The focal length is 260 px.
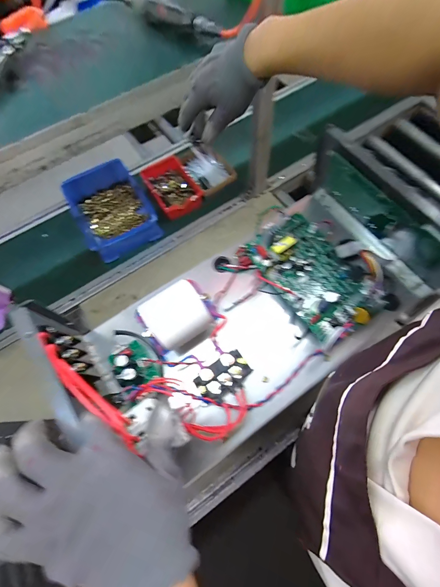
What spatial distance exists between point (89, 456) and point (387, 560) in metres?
0.22

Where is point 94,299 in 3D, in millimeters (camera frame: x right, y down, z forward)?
(-361, 23, 789)

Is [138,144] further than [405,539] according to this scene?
Yes

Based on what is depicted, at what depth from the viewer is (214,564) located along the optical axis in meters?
1.02

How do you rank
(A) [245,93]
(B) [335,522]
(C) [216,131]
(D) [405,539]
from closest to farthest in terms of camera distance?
(D) [405,539] → (B) [335,522] → (A) [245,93] → (C) [216,131]

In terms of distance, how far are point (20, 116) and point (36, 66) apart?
0.10 meters

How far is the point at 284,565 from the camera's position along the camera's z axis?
3.308 ft

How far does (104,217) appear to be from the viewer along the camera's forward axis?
90.1 cm

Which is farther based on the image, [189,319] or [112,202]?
[112,202]

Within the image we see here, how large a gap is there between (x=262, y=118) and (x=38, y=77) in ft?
1.55

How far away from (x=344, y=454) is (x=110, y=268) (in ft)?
2.64

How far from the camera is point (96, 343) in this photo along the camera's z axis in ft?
1.35

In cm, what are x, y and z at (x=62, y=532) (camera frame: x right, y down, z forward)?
(-10.1, 15.5, 16.6)

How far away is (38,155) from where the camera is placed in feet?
1.67

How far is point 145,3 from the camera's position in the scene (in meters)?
0.54

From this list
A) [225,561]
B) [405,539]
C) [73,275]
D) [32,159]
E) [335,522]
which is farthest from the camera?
[225,561]

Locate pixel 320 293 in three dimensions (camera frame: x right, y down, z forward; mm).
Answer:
(151, 2, 383)

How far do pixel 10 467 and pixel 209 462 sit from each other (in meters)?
0.23

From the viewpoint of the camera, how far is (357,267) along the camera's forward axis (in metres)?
0.38

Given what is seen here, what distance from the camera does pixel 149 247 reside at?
87.6 centimetres

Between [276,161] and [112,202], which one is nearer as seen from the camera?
[112,202]

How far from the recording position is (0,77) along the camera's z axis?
20.30 inches

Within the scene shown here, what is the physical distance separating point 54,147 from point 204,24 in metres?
0.35
